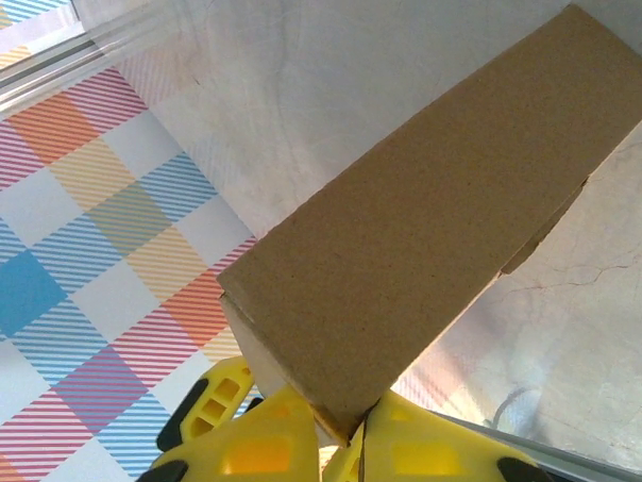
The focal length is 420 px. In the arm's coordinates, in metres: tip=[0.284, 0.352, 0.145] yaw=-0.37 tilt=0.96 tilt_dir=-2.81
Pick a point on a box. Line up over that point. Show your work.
Box: pixel (362, 277)
Spot straight below the gripper: (631, 126)
Error right in the image ≈ -0.015 m
Error up in the image ≈ 0.017 m, after correcting for the viewing angle (in raw pixels, the point is below the landing spot)
Image right, in the arm's axes = (cos(yaw), sin(yaw)) = (cos(-0.37), sin(-0.37)) = (0.932, -0.362)
Image up, in the arm's axes = (-sin(yaw), cos(yaw)) = (0.362, 0.932)
Move = error right * image right + error up * image up = -0.015 * (0.932, -0.362) + 0.017 * (0.362, 0.932) = (-0.008, 0.021) m
Goal = tip + move = (0.284, 0.352) + (-0.008, 0.021) = (0.276, 0.373) m
Distance to move = sqrt((-0.008)^2 + 0.021^2) = 0.022 m
Lined up before the move (within 0.02 m)? 0.022 >= 0.02, so no
